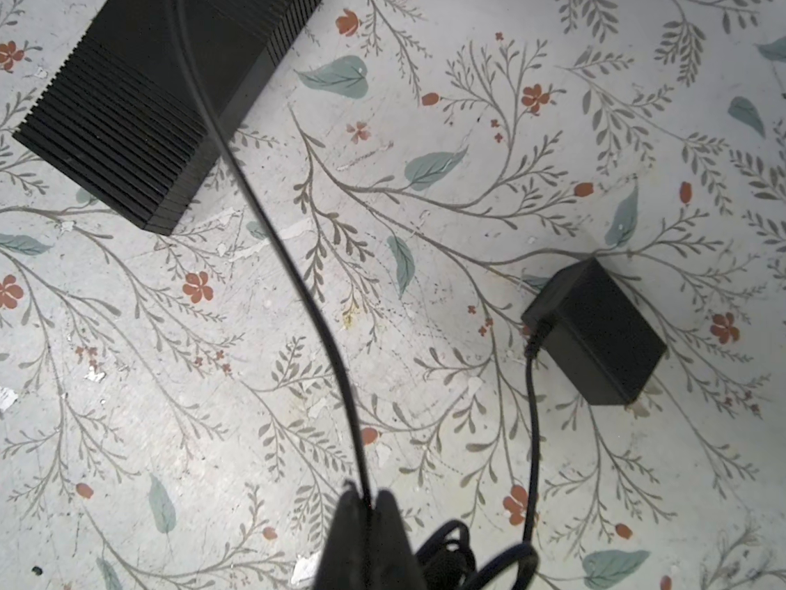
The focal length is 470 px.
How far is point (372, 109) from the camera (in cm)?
22.6
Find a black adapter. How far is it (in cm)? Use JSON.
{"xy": [604, 345], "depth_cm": 19.7}
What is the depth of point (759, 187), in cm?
23.0
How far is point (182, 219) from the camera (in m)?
0.22
